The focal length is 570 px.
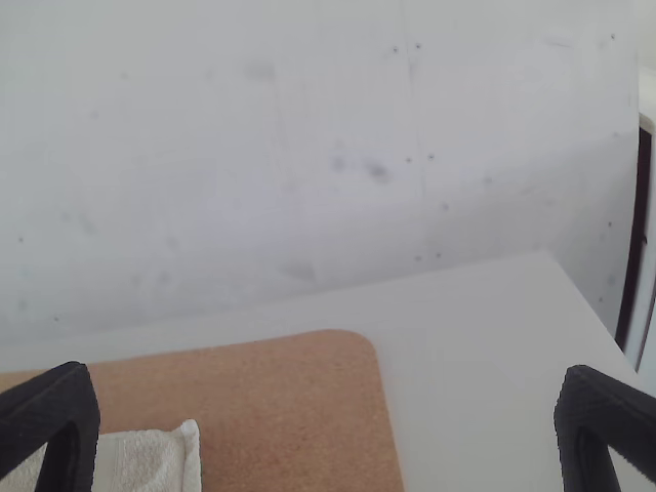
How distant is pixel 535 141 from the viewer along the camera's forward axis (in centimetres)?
77.2

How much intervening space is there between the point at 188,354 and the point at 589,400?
411mm

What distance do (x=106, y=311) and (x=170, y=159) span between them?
11.71 inches

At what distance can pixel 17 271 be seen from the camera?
81.5cm

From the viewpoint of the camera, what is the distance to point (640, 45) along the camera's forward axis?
69.5cm

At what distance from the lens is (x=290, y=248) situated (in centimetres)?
83.5

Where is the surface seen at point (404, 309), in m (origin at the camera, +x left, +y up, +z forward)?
(-0.059, -0.043, 0.481)

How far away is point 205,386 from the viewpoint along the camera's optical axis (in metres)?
0.406

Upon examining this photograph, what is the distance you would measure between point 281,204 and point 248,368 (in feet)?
1.346

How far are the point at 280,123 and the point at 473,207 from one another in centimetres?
30.9

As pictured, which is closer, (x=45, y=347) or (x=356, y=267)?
(x=45, y=347)

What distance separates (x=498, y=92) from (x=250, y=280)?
1.518ft

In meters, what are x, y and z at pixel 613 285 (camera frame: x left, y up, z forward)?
(-0.513, -0.049, 0.926)

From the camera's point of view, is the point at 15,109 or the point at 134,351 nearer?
the point at 134,351

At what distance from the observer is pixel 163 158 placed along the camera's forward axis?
746 mm

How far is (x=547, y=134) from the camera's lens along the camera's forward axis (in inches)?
30.19

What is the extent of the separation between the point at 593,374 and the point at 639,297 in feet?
3.252

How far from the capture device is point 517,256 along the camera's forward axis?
0.522 m

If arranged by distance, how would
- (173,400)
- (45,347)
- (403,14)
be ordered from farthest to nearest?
(403,14) → (45,347) → (173,400)

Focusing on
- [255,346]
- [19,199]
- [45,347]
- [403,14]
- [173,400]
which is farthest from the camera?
[19,199]

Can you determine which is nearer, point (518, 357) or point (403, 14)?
point (518, 357)

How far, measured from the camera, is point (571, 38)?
691mm

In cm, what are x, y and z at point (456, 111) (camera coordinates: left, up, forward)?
(-16.7, 20.4, 74.3)
